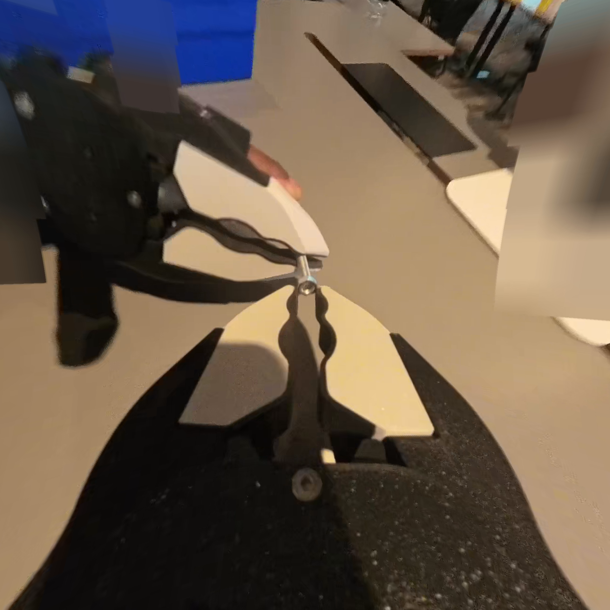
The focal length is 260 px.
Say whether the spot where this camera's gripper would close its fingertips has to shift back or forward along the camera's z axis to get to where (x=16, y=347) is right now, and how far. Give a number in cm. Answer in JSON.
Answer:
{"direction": "forward", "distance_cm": 2.4}

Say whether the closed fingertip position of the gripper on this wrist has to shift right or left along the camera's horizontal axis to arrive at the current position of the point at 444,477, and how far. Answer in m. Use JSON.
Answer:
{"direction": "right", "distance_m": 0.030}

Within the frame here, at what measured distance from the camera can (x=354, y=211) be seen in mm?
271

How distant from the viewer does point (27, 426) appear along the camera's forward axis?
14.9cm

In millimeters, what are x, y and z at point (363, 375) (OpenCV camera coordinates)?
(17, 21, 76)

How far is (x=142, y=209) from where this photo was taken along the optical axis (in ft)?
0.406

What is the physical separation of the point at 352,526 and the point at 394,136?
42.7 centimetres

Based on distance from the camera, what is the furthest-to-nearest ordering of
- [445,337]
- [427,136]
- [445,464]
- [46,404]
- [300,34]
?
[300,34], [427,136], [445,337], [46,404], [445,464]

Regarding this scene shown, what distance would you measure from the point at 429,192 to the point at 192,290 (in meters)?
0.287

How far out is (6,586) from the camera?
120 mm

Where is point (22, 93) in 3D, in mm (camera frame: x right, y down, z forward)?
(-103, -78, 94)

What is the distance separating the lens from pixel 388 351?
0.277ft

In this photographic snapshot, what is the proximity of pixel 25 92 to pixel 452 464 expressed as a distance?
0.589 feet

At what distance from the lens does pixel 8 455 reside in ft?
0.465

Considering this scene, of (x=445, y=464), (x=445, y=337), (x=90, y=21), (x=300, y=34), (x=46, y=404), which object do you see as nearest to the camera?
(x=445, y=464)

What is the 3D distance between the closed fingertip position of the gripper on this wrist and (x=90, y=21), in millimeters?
350

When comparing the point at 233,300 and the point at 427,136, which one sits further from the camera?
the point at 427,136

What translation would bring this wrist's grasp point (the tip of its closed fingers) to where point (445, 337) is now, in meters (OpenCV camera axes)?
(0.119, 0.038, 0.072)

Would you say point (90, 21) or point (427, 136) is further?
point (427, 136)

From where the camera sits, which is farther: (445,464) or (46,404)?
(46,404)

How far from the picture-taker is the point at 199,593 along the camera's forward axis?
0.037 m

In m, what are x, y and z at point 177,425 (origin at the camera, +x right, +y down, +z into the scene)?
(-0.031, 0.029, 0.062)

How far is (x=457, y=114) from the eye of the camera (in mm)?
412

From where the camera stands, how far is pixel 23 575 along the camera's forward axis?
0.122 metres

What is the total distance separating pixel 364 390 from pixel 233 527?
0.139 ft

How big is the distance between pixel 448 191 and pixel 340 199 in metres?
0.137

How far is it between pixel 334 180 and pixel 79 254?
0.251 m
